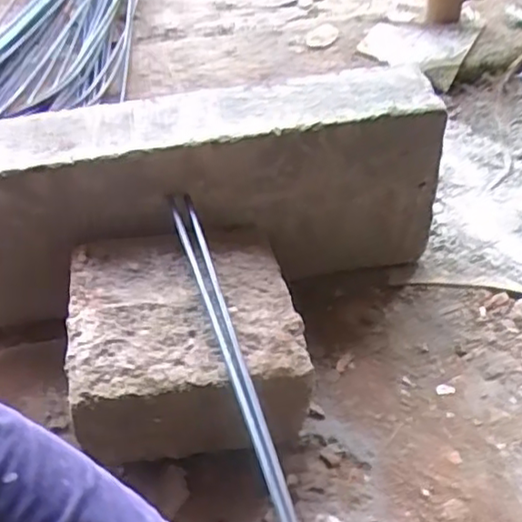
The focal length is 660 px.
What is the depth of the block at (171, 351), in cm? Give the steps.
Edges: (65, 363), (313, 363)
Actual span ≈ 22.9 cm
Span in pixels = 313 - 65 = 248 px
Distance = focal length × actual span / span in pixels = 660 × 22.9 / 248 = 60.9 cm
